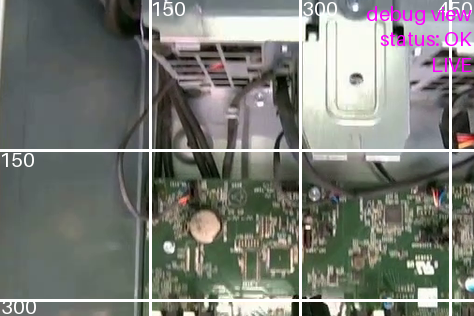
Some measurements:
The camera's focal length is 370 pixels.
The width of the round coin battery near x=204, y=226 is 2.0 cm.
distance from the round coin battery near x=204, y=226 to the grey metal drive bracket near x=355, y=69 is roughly 13.6 cm
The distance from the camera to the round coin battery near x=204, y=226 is 23.9 cm.
